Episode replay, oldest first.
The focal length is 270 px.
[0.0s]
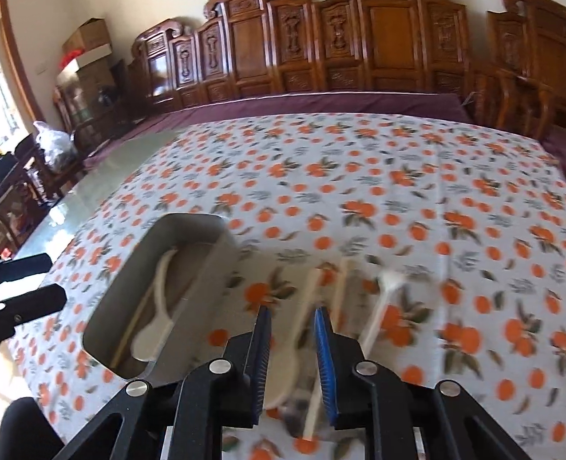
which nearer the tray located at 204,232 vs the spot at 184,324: The spot at 184,324
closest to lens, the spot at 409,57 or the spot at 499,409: The spot at 499,409
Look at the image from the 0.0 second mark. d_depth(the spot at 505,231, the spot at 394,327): 42 mm
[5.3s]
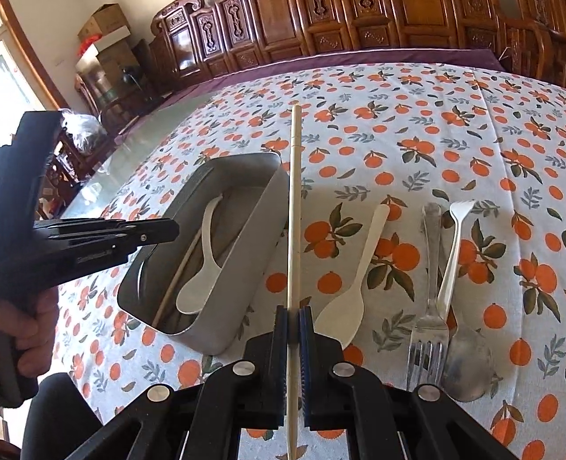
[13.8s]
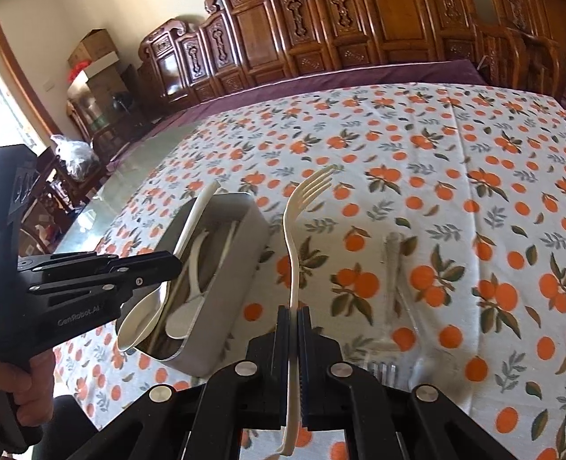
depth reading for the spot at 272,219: 358 mm
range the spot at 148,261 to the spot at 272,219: 204 mm
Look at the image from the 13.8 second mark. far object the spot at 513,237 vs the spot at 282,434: The spot at 513,237
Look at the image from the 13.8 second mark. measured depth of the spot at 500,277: 193 mm
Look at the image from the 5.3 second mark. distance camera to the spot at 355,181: 298 mm
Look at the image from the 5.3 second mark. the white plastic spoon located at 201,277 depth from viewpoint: 259 mm
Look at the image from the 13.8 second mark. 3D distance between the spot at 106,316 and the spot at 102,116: 2079 mm
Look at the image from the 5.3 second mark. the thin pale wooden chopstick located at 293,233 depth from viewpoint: 132 mm
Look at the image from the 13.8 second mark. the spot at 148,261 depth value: 174 mm
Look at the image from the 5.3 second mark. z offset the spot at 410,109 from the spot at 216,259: 70 mm
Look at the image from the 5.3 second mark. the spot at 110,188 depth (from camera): 594 mm
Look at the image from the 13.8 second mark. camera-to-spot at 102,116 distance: 1552 mm
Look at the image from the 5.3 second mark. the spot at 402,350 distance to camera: 170 mm
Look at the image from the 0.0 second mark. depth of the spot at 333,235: 332 mm
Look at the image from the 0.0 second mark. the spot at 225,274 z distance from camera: 303 mm
